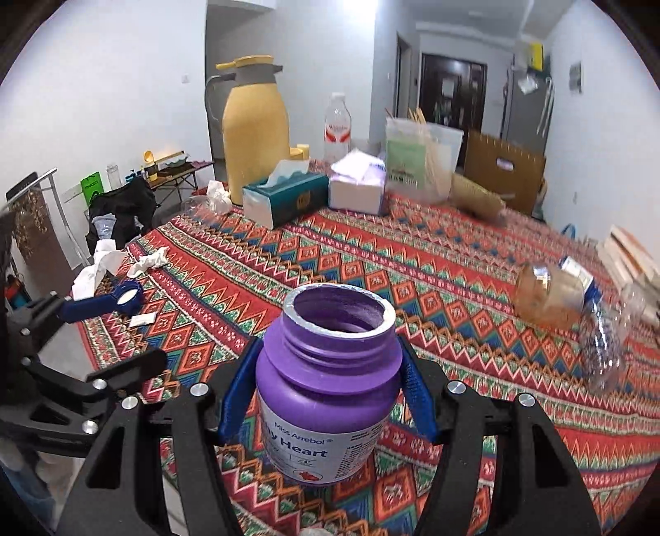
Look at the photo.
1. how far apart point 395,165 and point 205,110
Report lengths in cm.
Roughly 252.9 cm.
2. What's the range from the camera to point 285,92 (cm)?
Roughly 252.8 cm.
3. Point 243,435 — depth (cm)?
Roughly 16.2 cm.
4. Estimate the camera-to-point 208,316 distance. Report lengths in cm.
Roughly 25.8 cm.
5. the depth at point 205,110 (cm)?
Roughly 201.1 cm.
